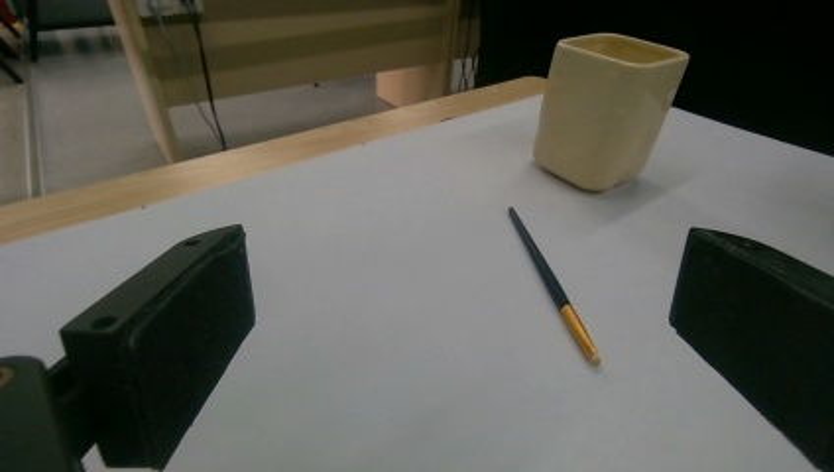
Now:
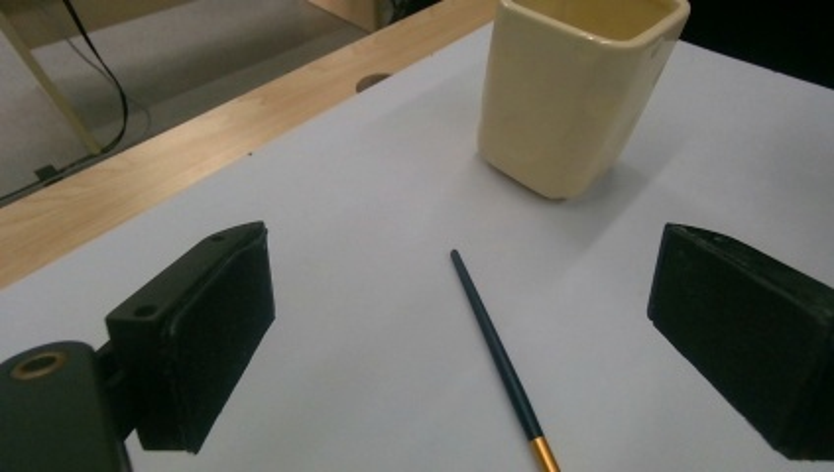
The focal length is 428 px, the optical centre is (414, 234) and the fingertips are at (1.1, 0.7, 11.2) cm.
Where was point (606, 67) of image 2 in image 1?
[627, 80]
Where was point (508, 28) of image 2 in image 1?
[560, 60]
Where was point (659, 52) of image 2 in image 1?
[666, 79]
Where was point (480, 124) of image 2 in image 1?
[536, 137]
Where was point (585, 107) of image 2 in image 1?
[613, 110]
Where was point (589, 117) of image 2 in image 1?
[615, 117]
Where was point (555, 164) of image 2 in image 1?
[591, 158]
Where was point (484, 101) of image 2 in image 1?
[541, 114]
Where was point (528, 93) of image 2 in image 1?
[573, 104]
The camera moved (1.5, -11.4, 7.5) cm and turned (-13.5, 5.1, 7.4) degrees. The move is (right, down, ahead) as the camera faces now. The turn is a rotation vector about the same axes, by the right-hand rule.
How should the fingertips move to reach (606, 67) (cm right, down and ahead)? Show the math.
Same point in image 1: (627, 80)
Lens distortion: small
Corrected for the turn = (627, 80) rotated by (13.5, -5.1, -7.4) degrees = (575, -65)
Shift in y = -65 - 67 = -132 px
Pixels from centre = -65 - 234 = -299 px
Depth = (focal length * move down - pixels from centre * move ahead) / shift = (428 * (-11.4) - (-299) * 7.5) / (-132) = (-4879.2 - (-2242.5)) / (-132) = -2636.7 / (-132) = 20.0 cm
Right of the camera: about 9.1 cm
Down from the camera: about -7.9 cm
Offset = (right, down, depth) - fingertips = (9.1, -7.9, 20.0) - (1.1, 0.7, 11.2) = (8.0, -8.6, 8.8) cm
Between the fingers? no
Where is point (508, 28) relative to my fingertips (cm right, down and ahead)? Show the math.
Same point in image 1: (560, 60)
Lens distortion: small
Corrected for the turn = (560, 60) rotated by (13.5, -5.1, -7.4) degrees = (503, -84)
Shift in y = -84 - 28 = -112 px
Pixels from centre = -84 - 234 = -318 px
Depth = (focal length * move down - pixels from centre * move ahead) / shift = (428 * (-11.4) - (-318) * 7.5) / (-112) = (-4879.2 - (-2385)) / (-112) = -2494.2 / (-112) = 22.3 cm
Right of the camera: about 4.9 cm
Down from the camera: about -10.9 cm
Offset = (right, down, depth) - fingertips = (4.9, -10.9, 22.3) - (1.1, 0.7, 11.2) = (3.8, -11.6, 11.1) cm
Between the fingers? no
